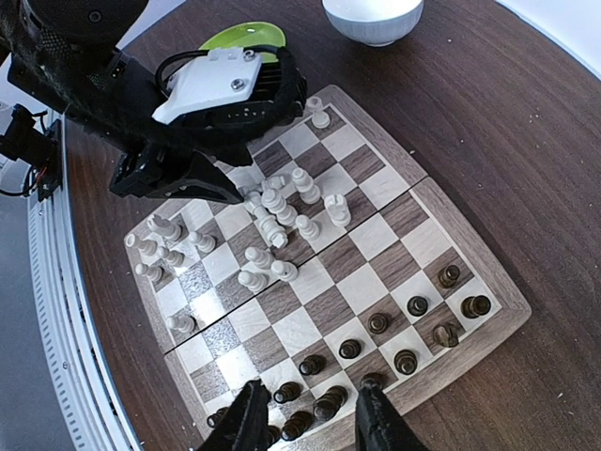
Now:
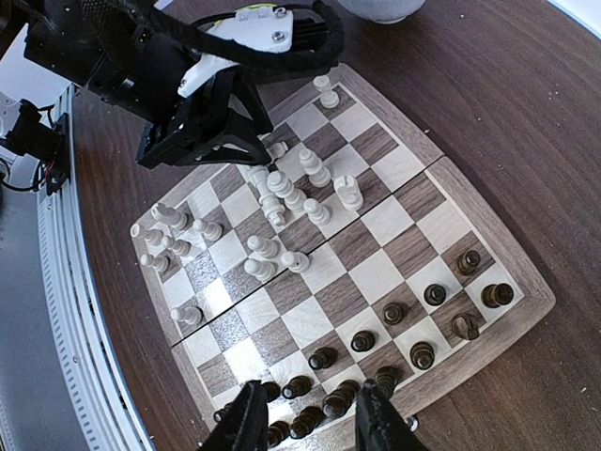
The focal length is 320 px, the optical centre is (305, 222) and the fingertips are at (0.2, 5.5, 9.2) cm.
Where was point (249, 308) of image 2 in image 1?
[241, 317]
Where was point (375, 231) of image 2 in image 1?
[361, 246]
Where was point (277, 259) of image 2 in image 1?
[269, 271]
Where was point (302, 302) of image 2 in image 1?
[292, 312]
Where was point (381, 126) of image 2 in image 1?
[369, 147]
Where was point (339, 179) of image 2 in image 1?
[329, 198]
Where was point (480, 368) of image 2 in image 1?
[460, 375]
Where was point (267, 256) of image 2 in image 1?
[262, 266]
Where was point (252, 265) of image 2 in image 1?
[245, 276]
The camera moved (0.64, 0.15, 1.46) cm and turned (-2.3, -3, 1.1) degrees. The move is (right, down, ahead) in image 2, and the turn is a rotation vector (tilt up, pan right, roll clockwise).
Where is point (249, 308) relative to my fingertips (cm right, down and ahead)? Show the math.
In image 1: (241, 317)
Lens distortion: too large to triangulate
Depth ≈ 24.5 cm
Right of the camera ≈ -4.4 cm
Down from the camera ≈ 6.8 cm
Offset = (right, down, depth) - fingertips = (-4.4, 6.8, 24.5) - (0.2, 5.5, 9.2) = (-4.6, 1.3, 15.3) cm
Between the fingers? no
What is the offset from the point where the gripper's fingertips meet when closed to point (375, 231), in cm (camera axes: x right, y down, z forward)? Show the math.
In image 1: (361, 246)
Lens distortion: small
Without the rotation = (361, 246) rotated by (2.3, 3, -1.1) degrees = (379, 232)
Parallax in x = 379 - 375 = 4 px, too small to triangulate
Depth ≈ 23.2 cm
Right of the camera = (x - centre x) × depth / focal length = (375 - 305) × 23.2 / 320 = 5.1 cm
Down from the camera = (y - centre y) × depth / focal length = (231 - 222) × 23.2 / 320 = 0.7 cm
Offset = (right, down, depth) - fingertips = (5.1, 0.7, 23.2) - (0.2, 5.5, 9.2) = (4.9, -4.8, 14.0) cm
Between the fingers? no
